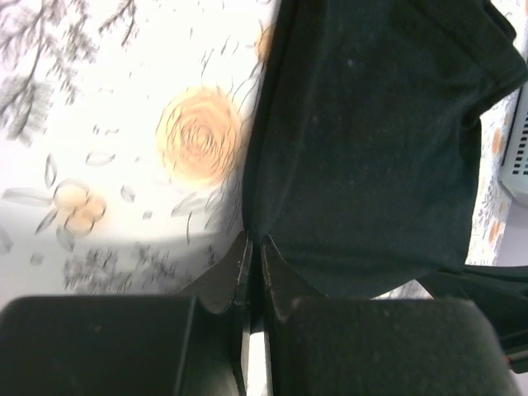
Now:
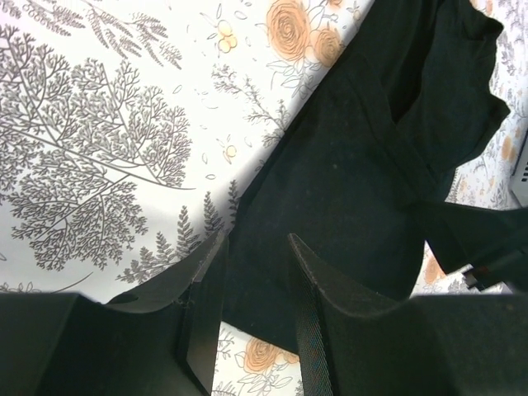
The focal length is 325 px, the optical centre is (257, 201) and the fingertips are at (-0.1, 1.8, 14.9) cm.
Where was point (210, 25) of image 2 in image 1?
[37, 206]
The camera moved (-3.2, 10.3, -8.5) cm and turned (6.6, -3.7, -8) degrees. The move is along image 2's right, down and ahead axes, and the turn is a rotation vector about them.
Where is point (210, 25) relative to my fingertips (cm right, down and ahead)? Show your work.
Same point in image 1: (37, 206)
Lens distortion: small
Corrected for the turn = (37, 206) rotated by (-6.6, 3.7, 8) degrees = (65, 214)
Disparity in y = 214 - 25 = 189 px
Pixels from centre = 214 - 201 = 13 px
Depth = (focal length · move down - pixels from centre · move ahead) / disparity = (325 · 10.3 - 13 · (-8.5)) / 189 = (3347.5 - (-110.5)) / 189 = 3458 / 189 = 18.3 cm
Right of the camera = (x - centre x) · depth / focal length = (210 - 257) · 18.3 / 325 = -2.6 cm
Down from the camera = (y - centre y) · depth / focal length = (25 - 201) · 18.3 / 325 = -9.9 cm
Offset = (right, down, depth) - fingertips = (-2.6, -9.9, 18.3) - (-0.1, 1.8, 14.9) = (-2.5, -11.7, 3.4) cm
Between the fingers? no
